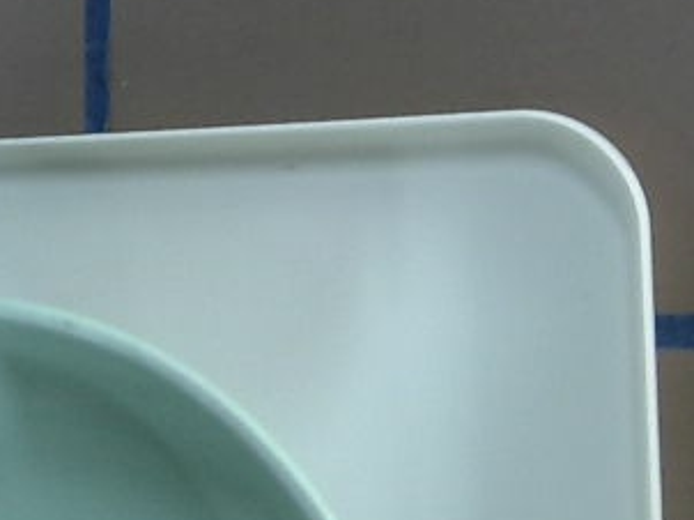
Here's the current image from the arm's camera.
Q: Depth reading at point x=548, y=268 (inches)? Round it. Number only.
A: 12
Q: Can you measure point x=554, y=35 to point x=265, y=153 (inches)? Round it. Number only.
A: 4
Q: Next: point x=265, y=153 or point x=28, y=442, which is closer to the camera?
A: point x=28, y=442
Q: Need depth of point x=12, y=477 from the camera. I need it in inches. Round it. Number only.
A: 8
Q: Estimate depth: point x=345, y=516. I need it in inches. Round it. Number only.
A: 13
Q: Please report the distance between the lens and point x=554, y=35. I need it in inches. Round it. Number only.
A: 12
